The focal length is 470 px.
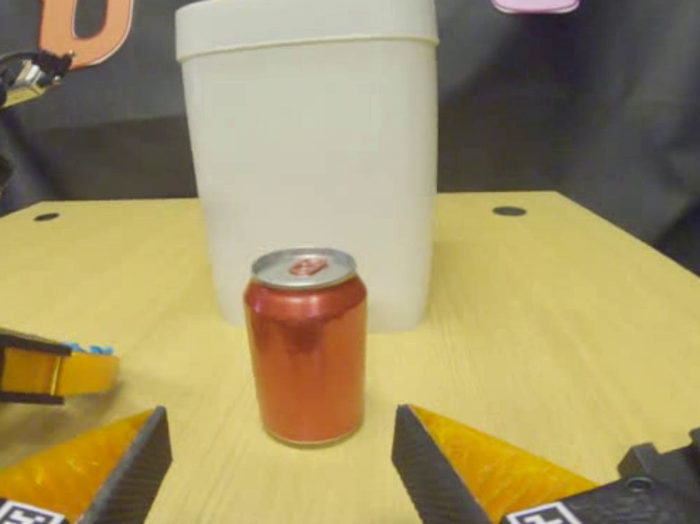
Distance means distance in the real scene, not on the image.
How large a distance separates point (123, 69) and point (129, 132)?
0.520ft

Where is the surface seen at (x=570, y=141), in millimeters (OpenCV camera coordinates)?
(425, -242, 752)

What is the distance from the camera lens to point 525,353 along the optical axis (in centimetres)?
33.9

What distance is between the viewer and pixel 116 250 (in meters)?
0.587

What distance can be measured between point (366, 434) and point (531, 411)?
0.369 ft

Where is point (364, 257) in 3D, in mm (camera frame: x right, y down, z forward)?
(11, -4, 358)

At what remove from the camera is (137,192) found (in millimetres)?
890

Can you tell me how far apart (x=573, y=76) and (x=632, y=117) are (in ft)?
0.495

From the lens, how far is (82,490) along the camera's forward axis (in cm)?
8.4

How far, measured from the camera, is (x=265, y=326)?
0.747 ft

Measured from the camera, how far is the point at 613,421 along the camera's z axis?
0.251 meters

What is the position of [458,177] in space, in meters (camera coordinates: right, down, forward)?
(0.207, -0.175, 0.818)

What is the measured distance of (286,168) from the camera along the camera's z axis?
0.324 metres

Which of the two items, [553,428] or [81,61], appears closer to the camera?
[553,428]

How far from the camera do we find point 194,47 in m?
0.284

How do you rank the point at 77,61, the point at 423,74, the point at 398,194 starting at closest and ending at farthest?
1. the point at 423,74
2. the point at 398,194
3. the point at 77,61

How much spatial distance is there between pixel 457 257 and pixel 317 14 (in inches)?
14.12

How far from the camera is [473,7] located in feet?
2.170

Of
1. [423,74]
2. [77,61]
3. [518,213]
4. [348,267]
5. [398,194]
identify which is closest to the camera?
[348,267]

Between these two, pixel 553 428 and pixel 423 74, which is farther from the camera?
pixel 423 74

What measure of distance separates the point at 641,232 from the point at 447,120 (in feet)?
1.555

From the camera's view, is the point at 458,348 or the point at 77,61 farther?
the point at 77,61

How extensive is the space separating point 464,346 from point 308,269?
0.596ft
